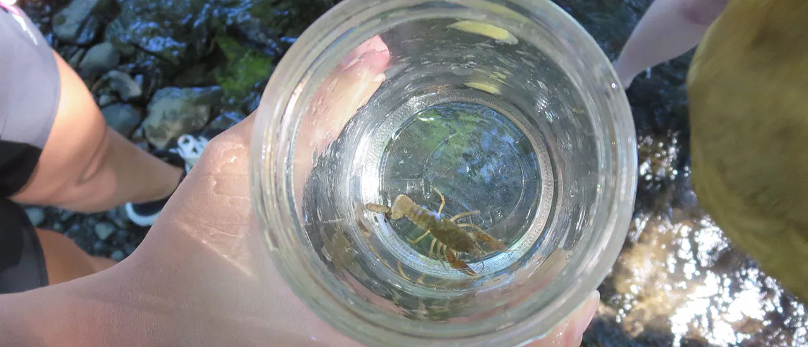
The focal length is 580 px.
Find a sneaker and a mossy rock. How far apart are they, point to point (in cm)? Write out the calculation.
Sneaker: pixel (173, 158), depth: about 110.4 cm
Mossy rock: pixel (241, 69), depth: about 107.1 cm
Difference in the image plane: about 21.3 cm
Depth difference = 110.4 - 107.1 = 3.3 cm
Straight-line distance = sqrt(difference in the image plane^2 + depth difference^2) = sqrt(21.3^2 + 3.3^2) = 21.6 cm
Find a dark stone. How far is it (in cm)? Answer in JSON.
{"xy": [179, 112], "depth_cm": 108.6}
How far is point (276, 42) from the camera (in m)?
1.05
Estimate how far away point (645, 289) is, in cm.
90.4
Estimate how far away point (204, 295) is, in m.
0.60
